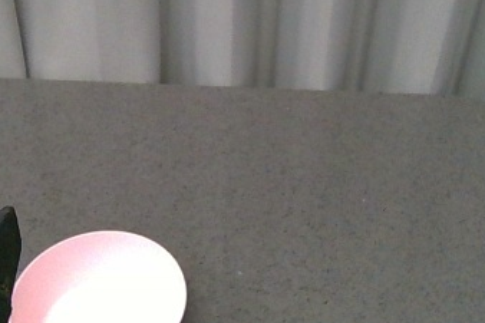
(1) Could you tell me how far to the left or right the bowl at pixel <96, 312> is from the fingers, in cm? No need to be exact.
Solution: left by 8 cm
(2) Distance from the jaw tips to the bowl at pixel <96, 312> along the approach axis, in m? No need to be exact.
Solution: 0.22 m
